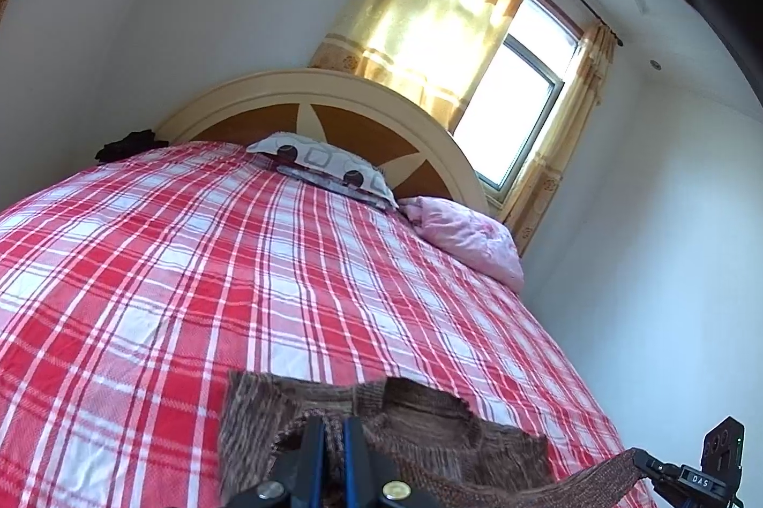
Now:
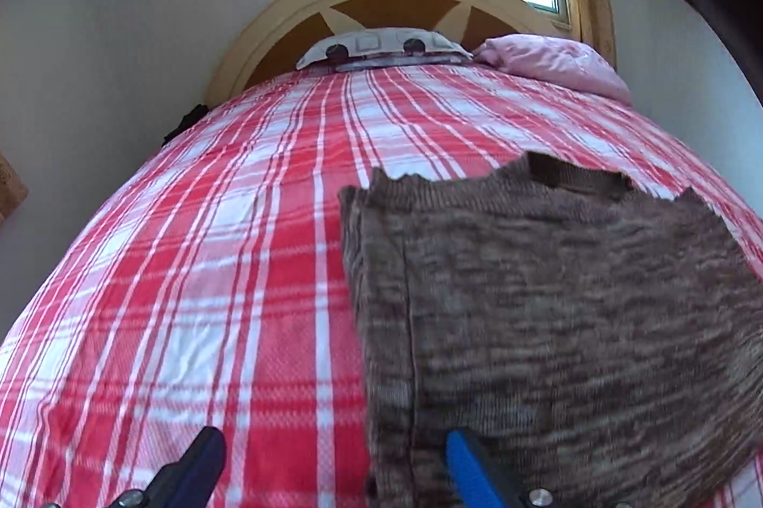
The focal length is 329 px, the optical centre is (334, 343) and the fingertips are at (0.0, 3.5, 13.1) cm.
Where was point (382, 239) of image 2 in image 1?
[251, 438]
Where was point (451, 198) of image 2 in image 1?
[311, 413]
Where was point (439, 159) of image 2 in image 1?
[317, 351]
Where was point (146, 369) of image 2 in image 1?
[47, 465]
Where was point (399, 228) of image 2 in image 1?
[267, 429]
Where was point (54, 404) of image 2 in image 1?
out of view
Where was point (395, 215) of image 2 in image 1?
[266, 415]
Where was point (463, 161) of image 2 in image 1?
[335, 359]
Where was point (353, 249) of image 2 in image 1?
[228, 431]
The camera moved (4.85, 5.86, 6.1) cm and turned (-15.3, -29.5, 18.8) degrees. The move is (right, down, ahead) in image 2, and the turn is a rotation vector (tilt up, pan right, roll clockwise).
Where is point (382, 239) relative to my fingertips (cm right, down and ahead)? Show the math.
Match in image 1: (251, 438)
Lens distortion: too large to triangulate
Depth by eye ≈ 16.6 cm
Right of the camera ≈ 2.5 cm
Down from the camera ≈ -5.5 cm
Offset = (right, down, depth) - fingertips = (2.5, -5.5, 16.6) - (0.0, 3.5, 13.1) = (2.5, -9.0, 3.5) cm
Between the fingers? no
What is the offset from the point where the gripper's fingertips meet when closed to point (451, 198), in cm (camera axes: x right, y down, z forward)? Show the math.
Match in image 1: (311, 413)
Lens distortion: too large to triangulate
Depth by eye ≈ 18.4 cm
Right of the camera ≈ 7.4 cm
Down from the camera ≈ -9.2 cm
Offset = (right, down, depth) - fingertips = (7.4, -9.2, 18.4) - (0.0, 3.5, 13.1) = (7.4, -12.7, 5.3) cm
Between the fingers? no
